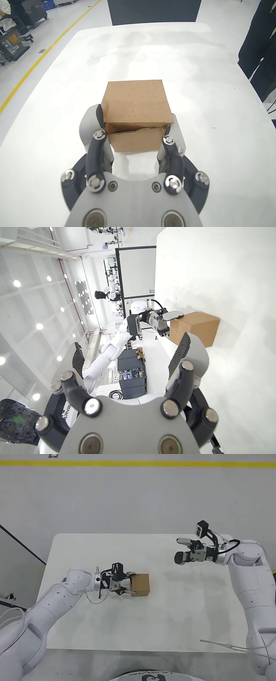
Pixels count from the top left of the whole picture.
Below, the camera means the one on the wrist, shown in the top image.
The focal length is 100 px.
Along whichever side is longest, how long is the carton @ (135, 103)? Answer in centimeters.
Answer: 11 centimetres
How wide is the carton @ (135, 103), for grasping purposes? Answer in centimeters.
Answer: 7 centimetres
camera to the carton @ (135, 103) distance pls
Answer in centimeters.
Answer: 12 centimetres
